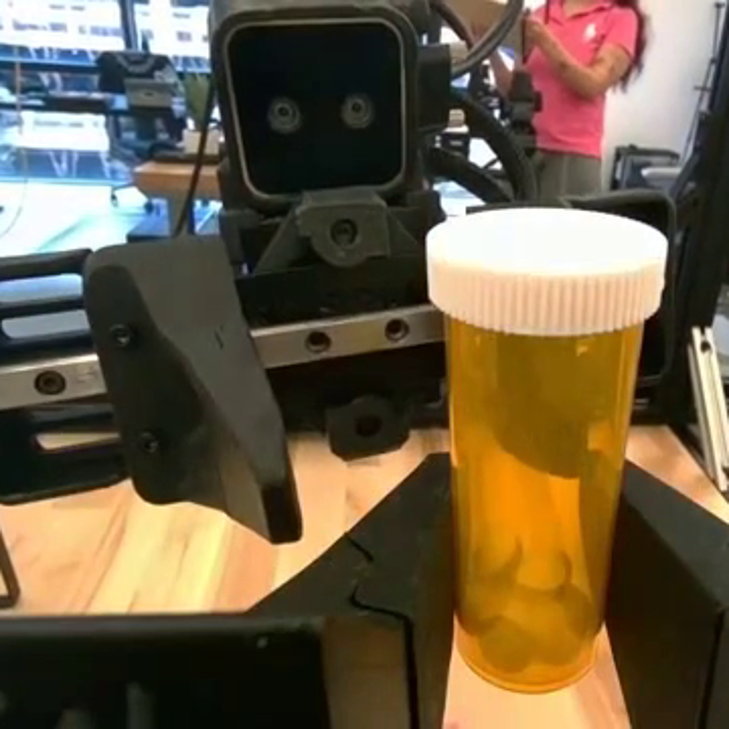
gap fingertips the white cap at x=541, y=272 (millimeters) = 51
